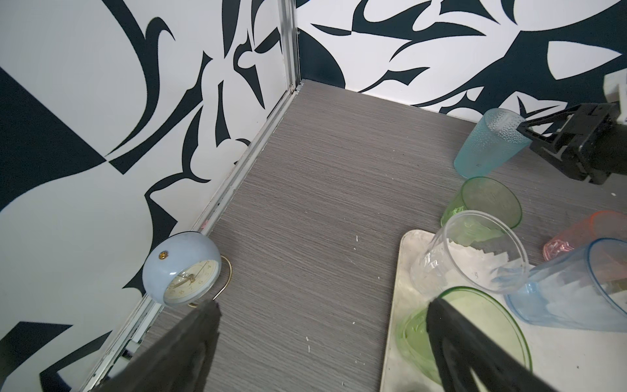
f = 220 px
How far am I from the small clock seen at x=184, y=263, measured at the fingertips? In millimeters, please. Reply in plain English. Looks like 239 millimeters.
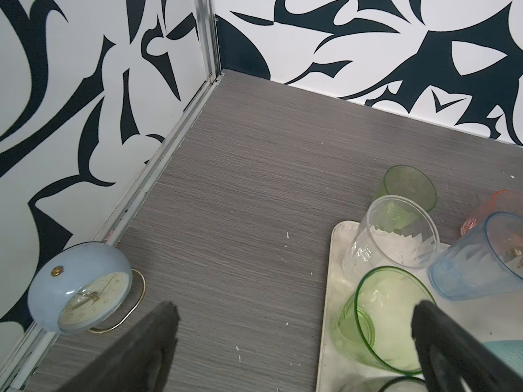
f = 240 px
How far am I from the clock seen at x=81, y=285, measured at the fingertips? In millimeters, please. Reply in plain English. Looks like 266 millimeters.
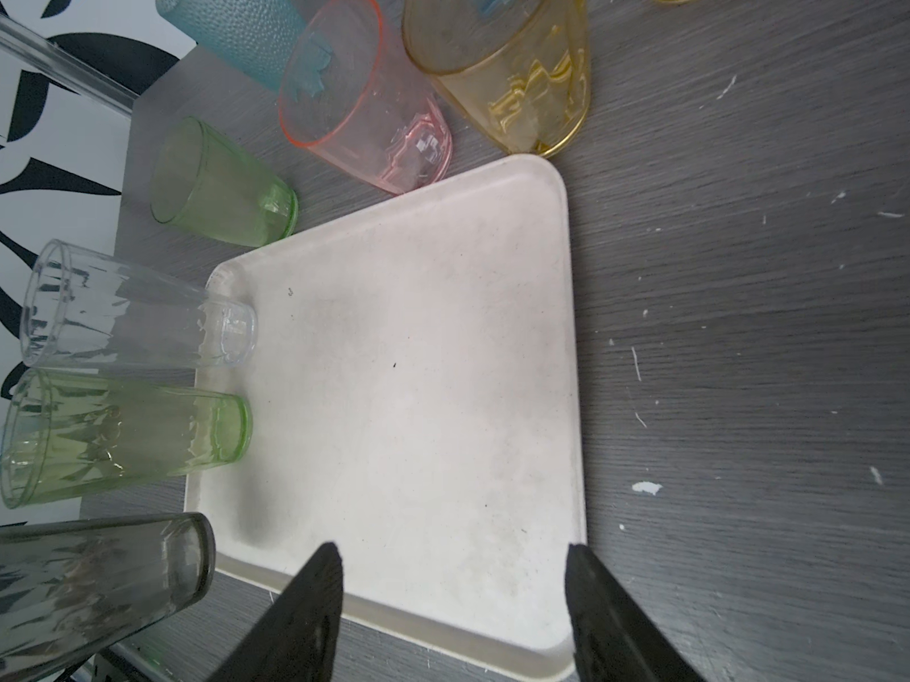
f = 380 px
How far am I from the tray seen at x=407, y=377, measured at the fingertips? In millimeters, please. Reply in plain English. Looks like 177 millimeters.
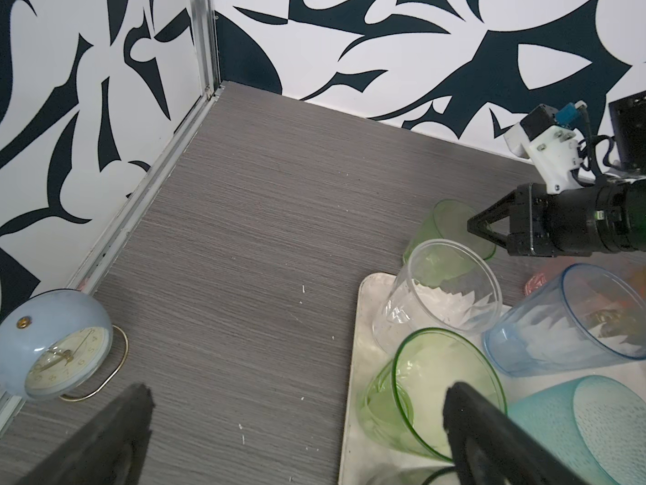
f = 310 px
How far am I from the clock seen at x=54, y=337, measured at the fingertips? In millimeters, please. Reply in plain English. Looks like 256 millimeters.
